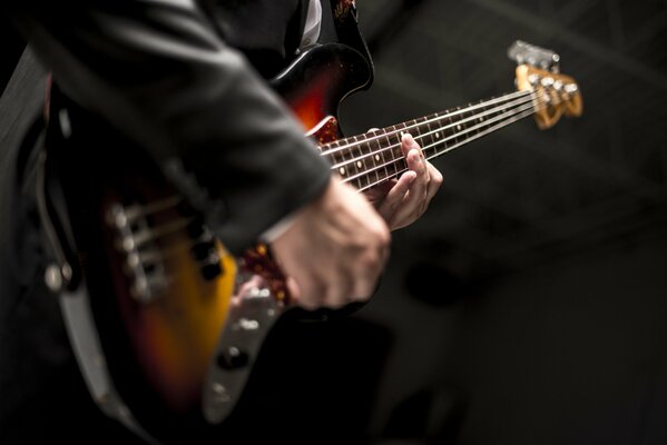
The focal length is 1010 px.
Estimate depth: the electric bass guitar at pixel (189, 278). ~1.30 m.
